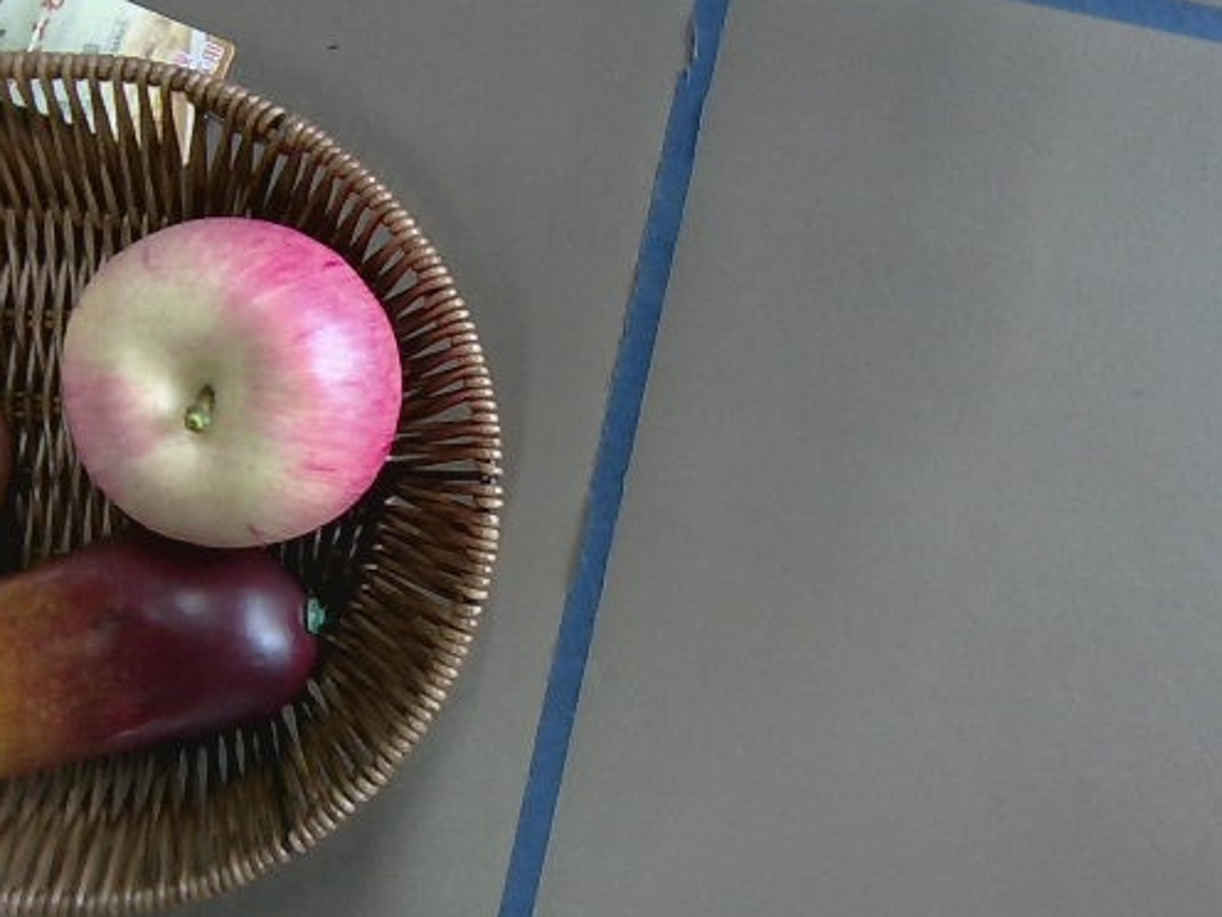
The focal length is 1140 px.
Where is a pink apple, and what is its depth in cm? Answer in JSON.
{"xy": [227, 353], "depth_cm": 26.2}
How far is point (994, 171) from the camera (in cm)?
34.2
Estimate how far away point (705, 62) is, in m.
0.343
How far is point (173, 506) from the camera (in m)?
0.267
